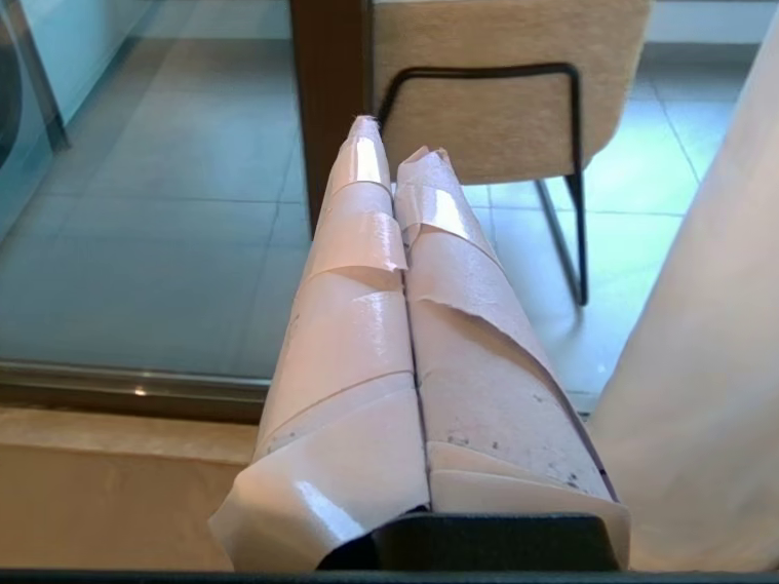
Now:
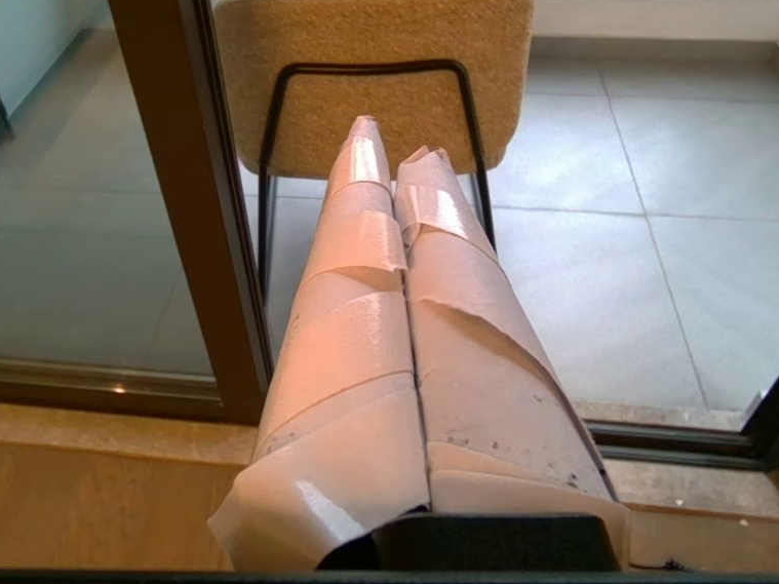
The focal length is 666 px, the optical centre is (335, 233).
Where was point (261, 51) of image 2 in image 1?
[379, 56]
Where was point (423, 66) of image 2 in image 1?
[538, 69]
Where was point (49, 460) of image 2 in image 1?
[151, 469]
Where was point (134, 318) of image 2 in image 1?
[243, 330]
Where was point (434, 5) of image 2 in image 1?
[562, 9]
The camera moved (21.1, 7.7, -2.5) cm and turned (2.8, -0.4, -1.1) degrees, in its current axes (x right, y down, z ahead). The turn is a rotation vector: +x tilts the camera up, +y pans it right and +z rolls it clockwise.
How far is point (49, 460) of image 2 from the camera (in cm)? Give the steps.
In image 1: (151, 469)
Lens distortion: small
With the camera's turn undone = (151, 469) rotated by (-2.8, 0.4, 1.1) degrees = (148, 502)
Disparity in x = 148 − 49 = 99 px
Pixels from centre = 148 − 335 = -187 px
Depth = (focal length × move right − pixels from centre × move ahead) / disparity = (666 × 21.1 − (-187) × (-2.5)) / 99 = (14052.6 − 467.5) / 99 = 13585.1 / 99 = 137.2 cm
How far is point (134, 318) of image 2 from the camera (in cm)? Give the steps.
In image 1: (243, 330)
Lens distortion: small
With the camera's turn undone = (243, 330) rotated by (-2.8, 0.4, 1.1) degrees = (245, 362)
Disparity in x = 245 − 134 = 111 px
Pixels from centre = 245 − 335 = -90 px
Depth = (focal length × move right − pixels from centre × move ahead) / disparity = (666 × 21.1 − (-90) × (-2.5)) / 111 = (14052.6 − 225) / 111 = 13827.6 / 111 = 124.6 cm
